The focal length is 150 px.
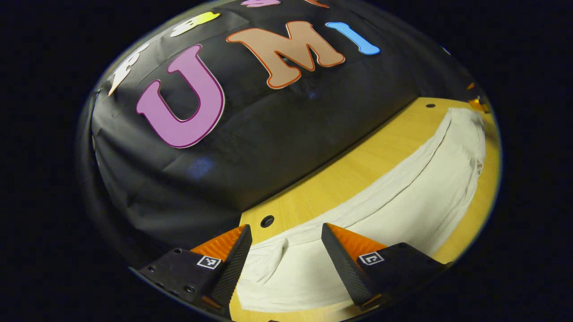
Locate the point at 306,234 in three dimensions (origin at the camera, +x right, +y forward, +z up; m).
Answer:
(0.045, 0.280, -0.176)

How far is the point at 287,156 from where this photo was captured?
0.44 metres

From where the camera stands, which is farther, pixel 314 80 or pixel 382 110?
pixel 382 110

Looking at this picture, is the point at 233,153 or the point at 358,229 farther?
the point at 233,153

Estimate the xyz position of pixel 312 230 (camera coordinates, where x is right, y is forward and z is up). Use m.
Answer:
(0.058, 0.277, -0.166)

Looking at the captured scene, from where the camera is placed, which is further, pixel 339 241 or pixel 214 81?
pixel 214 81

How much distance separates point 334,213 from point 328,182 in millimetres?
137

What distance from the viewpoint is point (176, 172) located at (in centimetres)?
35.9

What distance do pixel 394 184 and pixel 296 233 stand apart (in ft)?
0.83

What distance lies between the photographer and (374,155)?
382 millimetres

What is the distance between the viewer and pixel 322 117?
0.41 m

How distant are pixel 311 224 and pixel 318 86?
0.44 metres

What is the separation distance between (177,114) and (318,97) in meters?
0.42

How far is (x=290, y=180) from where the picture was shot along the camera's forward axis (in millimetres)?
483

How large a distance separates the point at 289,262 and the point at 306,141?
14.65 inches

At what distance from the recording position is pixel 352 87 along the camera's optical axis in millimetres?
397

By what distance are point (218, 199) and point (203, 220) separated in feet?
0.41

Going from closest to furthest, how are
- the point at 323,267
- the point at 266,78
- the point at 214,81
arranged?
the point at 323,267, the point at 214,81, the point at 266,78

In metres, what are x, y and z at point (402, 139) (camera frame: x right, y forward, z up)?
(0.379, 0.348, 0.090)

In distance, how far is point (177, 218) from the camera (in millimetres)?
392

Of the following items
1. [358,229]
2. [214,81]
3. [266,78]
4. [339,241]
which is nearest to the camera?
[339,241]

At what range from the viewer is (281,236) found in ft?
1.03

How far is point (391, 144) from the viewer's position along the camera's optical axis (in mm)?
366
